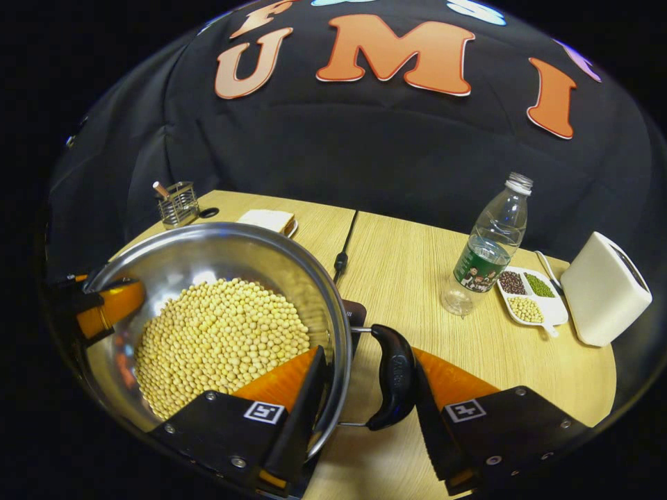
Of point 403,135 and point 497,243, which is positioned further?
point 403,135

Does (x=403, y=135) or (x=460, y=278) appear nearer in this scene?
(x=460, y=278)

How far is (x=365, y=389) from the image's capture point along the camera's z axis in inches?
7.66

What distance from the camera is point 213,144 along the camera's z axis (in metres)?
0.594

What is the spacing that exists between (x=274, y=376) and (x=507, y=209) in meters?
0.261

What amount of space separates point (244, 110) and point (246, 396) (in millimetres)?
727

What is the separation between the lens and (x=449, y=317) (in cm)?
28.4

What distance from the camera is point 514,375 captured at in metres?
0.186

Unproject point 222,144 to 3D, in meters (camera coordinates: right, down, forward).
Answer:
(-0.356, -0.387, 0.593)

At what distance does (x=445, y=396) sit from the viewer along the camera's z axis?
0.070 m

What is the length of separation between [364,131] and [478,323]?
0.512 metres

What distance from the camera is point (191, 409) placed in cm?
5.3

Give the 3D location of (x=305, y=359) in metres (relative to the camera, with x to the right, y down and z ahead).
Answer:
(-0.018, 0.073, 0.122)

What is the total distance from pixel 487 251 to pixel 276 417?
10.15 inches

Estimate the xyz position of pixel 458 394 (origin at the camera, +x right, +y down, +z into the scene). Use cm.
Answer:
(5.3, 7.0, 6.9)

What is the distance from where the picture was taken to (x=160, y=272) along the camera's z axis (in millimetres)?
214

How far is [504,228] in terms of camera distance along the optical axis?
7.55 inches

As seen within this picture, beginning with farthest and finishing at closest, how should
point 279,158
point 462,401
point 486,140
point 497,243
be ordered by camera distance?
point 279,158, point 486,140, point 497,243, point 462,401

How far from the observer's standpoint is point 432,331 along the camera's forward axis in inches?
10.44

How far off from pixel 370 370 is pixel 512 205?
254mm

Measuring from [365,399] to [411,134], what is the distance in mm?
569

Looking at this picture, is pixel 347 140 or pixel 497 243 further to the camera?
pixel 347 140

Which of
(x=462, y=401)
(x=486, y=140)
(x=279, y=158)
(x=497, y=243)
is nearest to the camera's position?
(x=462, y=401)
